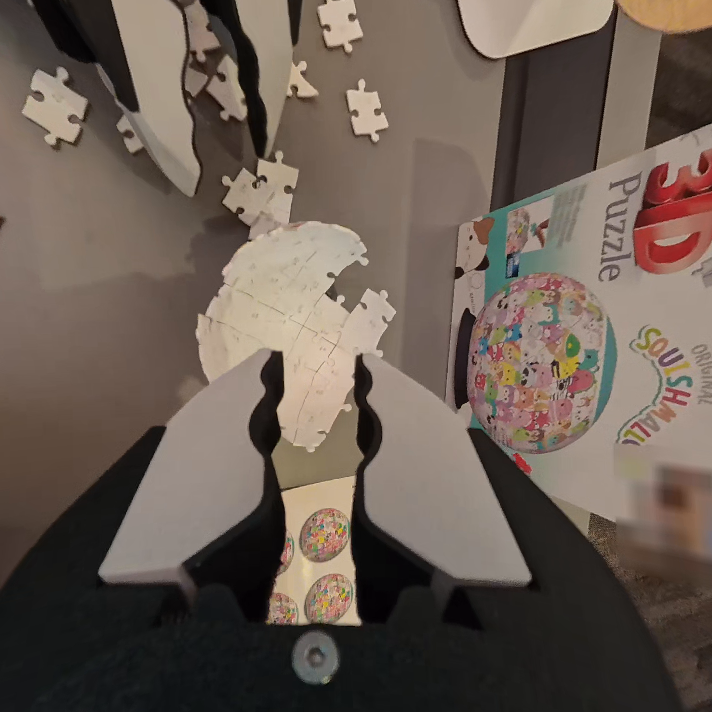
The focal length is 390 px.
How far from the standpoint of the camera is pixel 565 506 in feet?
1.389

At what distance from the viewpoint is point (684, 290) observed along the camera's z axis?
198mm

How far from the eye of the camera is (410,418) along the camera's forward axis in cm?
9.6

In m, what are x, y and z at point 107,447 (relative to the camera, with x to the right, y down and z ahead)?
(-0.165, 0.061, 0.236)

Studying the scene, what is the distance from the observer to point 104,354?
0.768ft

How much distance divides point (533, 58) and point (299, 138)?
0.750 ft

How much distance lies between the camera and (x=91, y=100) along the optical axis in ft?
0.749

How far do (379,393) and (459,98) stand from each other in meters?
0.326

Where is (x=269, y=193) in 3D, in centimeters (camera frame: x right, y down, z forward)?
(-6.3, -11.0, 27.4)

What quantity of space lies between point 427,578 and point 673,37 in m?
2.084

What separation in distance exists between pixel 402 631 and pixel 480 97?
39.6cm

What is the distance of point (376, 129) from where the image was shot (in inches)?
12.09

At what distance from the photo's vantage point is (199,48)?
252 millimetres

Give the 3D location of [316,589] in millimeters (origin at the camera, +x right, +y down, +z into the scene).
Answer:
(-35, 195, 303)

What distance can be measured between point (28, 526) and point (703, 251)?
0.391m

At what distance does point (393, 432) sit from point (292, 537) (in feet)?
0.807

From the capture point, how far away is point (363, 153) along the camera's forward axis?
306 millimetres

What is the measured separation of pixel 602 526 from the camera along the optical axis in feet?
4.949
